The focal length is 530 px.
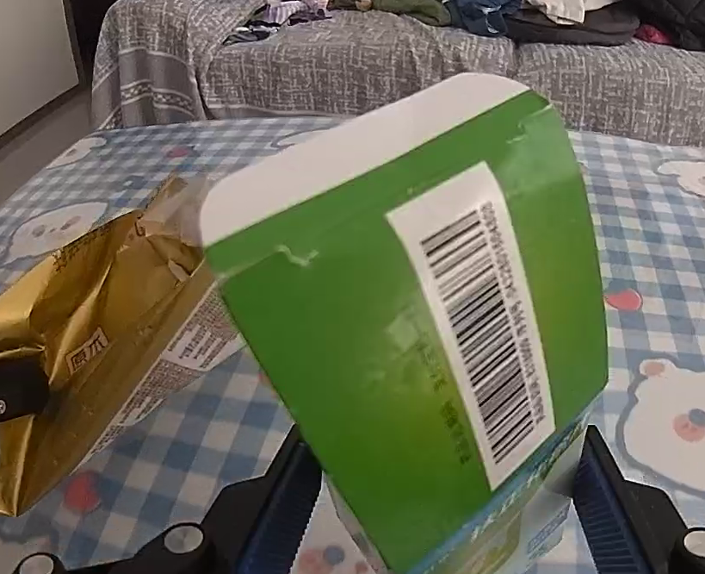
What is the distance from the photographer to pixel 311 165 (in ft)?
0.220

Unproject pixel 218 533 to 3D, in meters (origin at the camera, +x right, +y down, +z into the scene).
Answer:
(-0.024, 0.041, 0.081)

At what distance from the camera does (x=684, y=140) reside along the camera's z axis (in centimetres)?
82.5

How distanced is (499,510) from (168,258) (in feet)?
0.517

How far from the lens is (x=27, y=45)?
85.56 inches

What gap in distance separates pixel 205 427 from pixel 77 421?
70 millimetres

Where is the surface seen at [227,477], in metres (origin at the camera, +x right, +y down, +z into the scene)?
(-0.055, 0.079, 0.212)

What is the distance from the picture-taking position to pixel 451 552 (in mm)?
88

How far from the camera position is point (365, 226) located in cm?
6.2

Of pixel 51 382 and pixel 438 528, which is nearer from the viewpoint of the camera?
pixel 438 528

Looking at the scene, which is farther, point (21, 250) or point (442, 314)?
point (21, 250)

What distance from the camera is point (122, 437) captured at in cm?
23.2

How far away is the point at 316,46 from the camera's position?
0.957m

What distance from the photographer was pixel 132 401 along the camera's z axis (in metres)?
0.174

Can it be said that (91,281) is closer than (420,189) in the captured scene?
No

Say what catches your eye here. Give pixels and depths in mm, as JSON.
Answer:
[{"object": "green carton", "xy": [420, 297], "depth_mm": 67}]

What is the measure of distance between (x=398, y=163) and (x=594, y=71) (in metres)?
0.930

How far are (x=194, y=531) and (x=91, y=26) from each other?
3.600m
